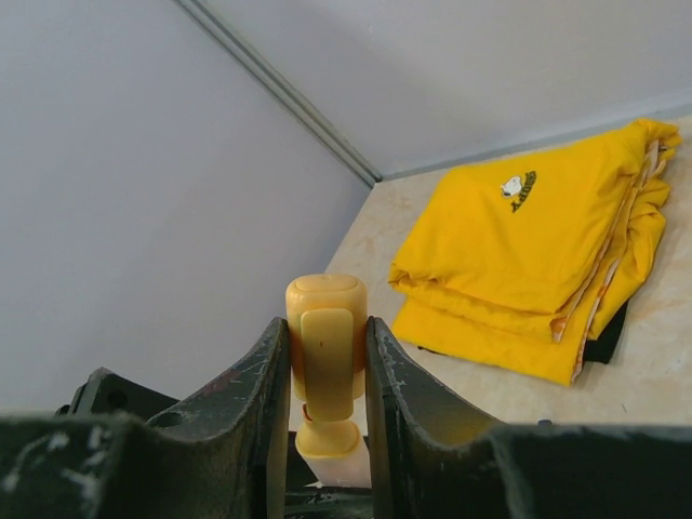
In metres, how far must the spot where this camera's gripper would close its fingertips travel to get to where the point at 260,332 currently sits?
0.752

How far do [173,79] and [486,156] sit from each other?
541 mm

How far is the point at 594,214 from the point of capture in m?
0.441

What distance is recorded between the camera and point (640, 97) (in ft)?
1.836

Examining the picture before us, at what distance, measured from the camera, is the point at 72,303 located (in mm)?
709

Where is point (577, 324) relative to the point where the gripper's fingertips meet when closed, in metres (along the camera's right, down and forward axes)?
(0.213, 0.037, 0.269)

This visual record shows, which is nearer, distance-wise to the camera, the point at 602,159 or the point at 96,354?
the point at 602,159

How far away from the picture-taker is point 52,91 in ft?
2.286

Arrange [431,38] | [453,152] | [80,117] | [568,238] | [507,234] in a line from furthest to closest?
[453,152] → [80,117] → [431,38] → [507,234] → [568,238]

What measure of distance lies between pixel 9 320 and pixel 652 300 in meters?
0.800

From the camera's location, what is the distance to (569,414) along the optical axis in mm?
405

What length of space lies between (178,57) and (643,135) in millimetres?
708

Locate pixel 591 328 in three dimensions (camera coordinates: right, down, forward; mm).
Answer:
(219, 61, 414)

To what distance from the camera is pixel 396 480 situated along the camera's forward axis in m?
0.077

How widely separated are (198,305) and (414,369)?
2.508 feet

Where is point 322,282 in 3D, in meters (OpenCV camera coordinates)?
(-0.007, 0.007, 0.134)

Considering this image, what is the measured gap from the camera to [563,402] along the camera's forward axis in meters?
0.415

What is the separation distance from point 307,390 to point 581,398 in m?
0.355

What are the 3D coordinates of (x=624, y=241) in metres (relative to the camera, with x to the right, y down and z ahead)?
(0.265, -0.017, 0.443)

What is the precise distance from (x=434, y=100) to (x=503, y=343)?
43.1cm

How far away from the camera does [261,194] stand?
88.0 cm

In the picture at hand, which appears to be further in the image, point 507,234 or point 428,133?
point 428,133

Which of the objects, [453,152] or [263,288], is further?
[263,288]

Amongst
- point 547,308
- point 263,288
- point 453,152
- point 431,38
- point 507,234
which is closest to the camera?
point 547,308

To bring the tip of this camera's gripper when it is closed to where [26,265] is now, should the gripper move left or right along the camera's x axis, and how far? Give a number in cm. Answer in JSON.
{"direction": "left", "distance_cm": 46.3}

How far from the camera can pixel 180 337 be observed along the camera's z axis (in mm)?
796

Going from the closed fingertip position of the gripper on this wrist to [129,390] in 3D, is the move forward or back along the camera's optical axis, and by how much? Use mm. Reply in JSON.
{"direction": "forward", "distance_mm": 36}
